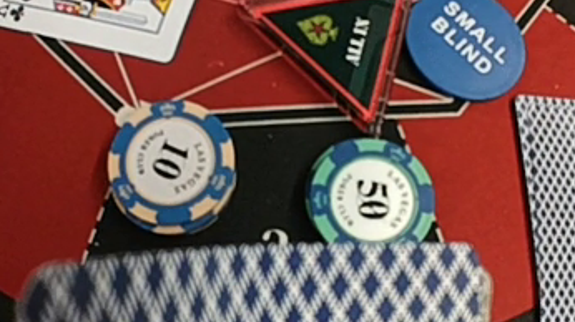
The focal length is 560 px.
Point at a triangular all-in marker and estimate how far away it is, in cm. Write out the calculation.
Position in the image: (341, 30)
Endpoints: (247, 18), (397, 54)
Apparent span = sqrt((397 - 247)^2 + (54 - 18)^2) = 154 px
Real span: about 5.5 cm
Depth = focal length * real span / apparent span = 560 * 5.5 / 154 = 20.0 cm
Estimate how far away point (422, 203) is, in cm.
17.7
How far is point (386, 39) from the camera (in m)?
0.197
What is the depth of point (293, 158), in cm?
18.5
